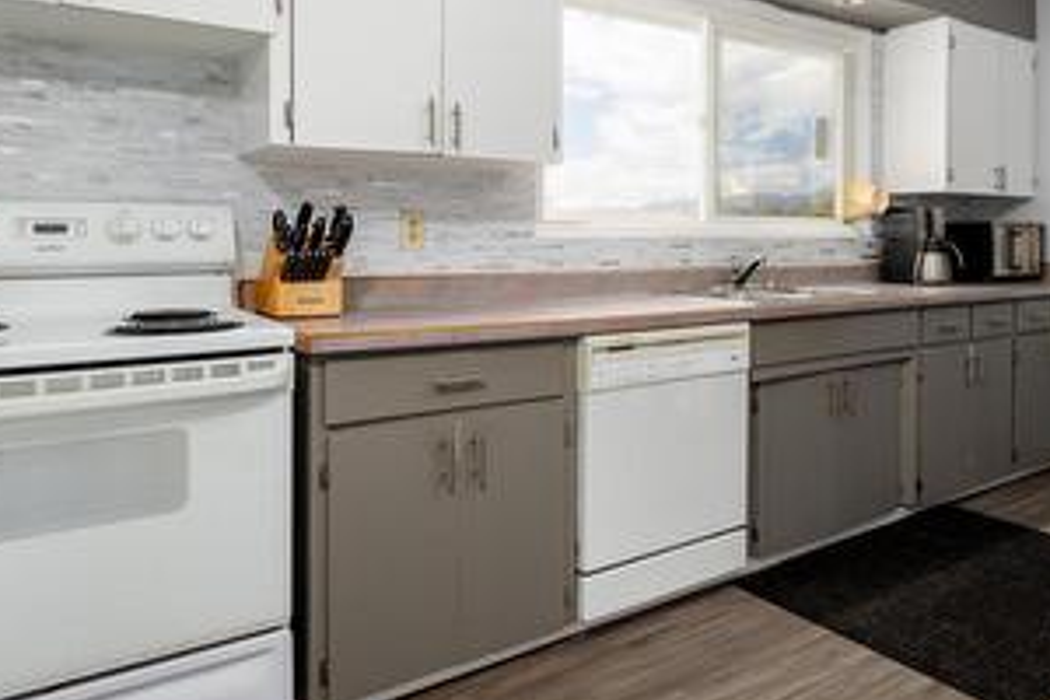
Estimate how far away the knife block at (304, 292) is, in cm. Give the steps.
Opposite edges: (252, 284), (344, 284)
Real span across the line of sight ≈ 23.8 cm
Span in pixels = 344 − 252 = 92 px
Focal length ≈ 810 px
Depth = focal length × real span ÷ span in pixels = 810 × 23.8 ÷ 92 = 209.5 cm
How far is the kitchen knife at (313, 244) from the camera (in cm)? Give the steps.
Opposite edges: (317, 214), (311, 281)
Real span across the line of sight ≈ 17.2 cm
Span in pixels = √((317 − 311)² + (281 − 214)²) = 67 px
Depth = focal length × real span ÷ span in pixels = 810 × 17.2 ÷ 67 = 207.9 cm
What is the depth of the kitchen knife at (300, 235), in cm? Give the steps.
Opposite edges: (305, 200), (296, 279)
Real span across the line of sight ≈ 20.1 cm
Span in pixels = √((305 − 296)² + (279 − 200)²) = 80 px
Depth = focal length × real span ÷ span in pixels = 810 × 20.1 ÷ 80 = 203.5 cm
